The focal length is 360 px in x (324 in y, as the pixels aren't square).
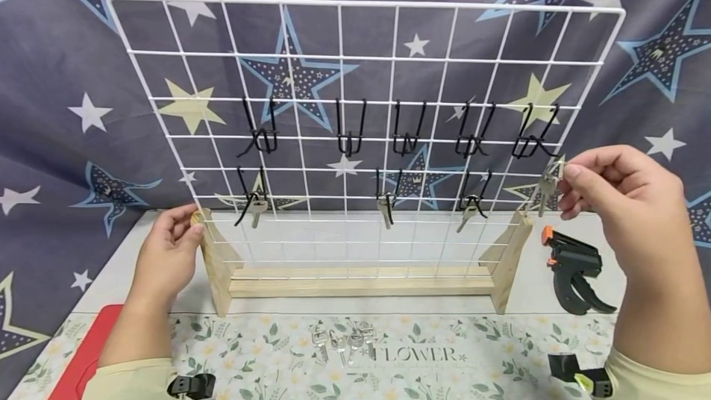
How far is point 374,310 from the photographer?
591 millimetres

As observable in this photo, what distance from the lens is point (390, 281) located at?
0.60 metres

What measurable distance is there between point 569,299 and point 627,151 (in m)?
0.39

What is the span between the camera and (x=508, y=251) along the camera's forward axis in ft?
1.77

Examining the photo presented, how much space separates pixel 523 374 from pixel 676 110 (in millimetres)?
553

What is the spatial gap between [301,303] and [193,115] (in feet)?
1.35

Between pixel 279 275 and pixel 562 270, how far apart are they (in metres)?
0.50

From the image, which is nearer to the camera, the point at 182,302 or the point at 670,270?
the point at 670,270

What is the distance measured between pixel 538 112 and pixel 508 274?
0.32m

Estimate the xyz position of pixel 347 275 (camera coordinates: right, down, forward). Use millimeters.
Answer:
(-12, 141, 602)

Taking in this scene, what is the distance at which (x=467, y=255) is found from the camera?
56.7 cm

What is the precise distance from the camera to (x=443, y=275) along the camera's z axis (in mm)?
598

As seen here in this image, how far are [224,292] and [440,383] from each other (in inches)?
14.16

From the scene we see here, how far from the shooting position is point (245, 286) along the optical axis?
0.61 m

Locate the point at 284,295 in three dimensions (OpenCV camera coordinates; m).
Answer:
(-0.119, 0.177, 0.602)

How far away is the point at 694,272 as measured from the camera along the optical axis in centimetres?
26.7

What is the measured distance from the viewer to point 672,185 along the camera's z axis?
273 millimetres

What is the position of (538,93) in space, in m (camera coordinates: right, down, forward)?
(0.314, -0.203, 0.614)

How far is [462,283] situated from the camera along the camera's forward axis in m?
0.61
